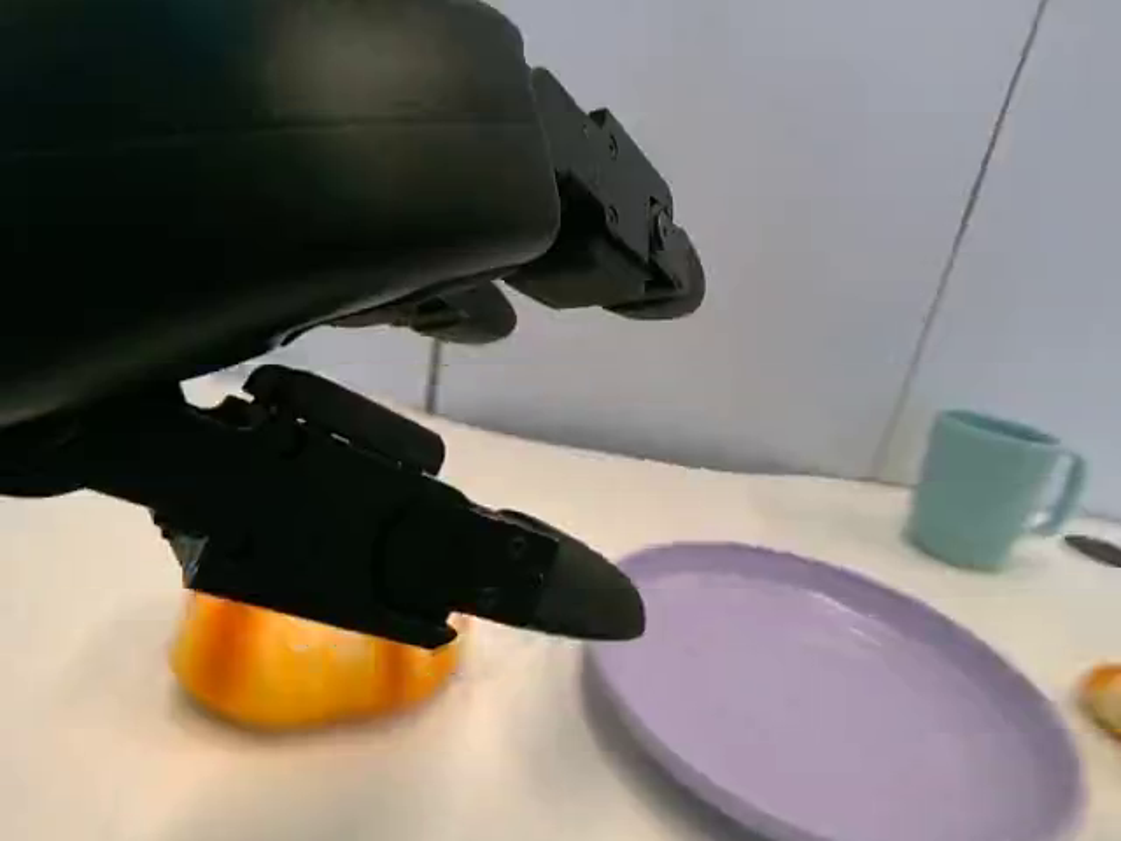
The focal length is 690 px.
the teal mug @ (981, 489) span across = 112 mm.
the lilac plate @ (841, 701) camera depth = 298 mm.
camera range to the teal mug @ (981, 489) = 451 mm.
